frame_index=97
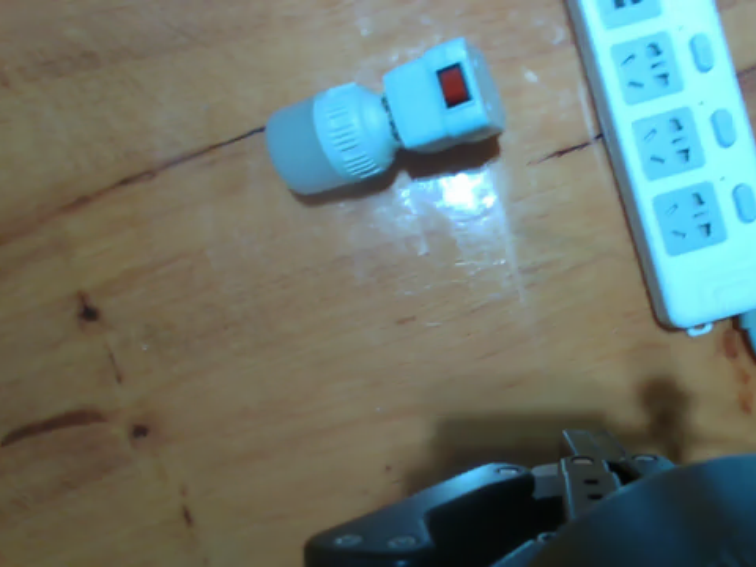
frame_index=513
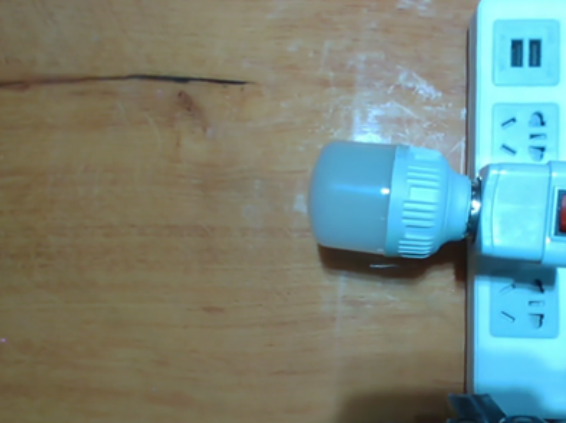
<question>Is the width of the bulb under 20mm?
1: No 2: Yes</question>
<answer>1</answer>
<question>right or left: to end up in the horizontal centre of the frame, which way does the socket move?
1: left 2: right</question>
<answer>1</answer>
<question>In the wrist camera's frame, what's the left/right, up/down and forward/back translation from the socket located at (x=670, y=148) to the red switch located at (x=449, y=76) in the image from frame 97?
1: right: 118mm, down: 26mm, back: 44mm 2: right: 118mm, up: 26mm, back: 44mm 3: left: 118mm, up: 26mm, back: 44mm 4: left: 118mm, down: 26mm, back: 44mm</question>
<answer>3</answer>
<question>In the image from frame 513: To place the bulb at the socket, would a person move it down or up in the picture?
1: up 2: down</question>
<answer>1</answer>
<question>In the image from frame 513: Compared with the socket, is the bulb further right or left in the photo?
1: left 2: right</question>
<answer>1</answer>
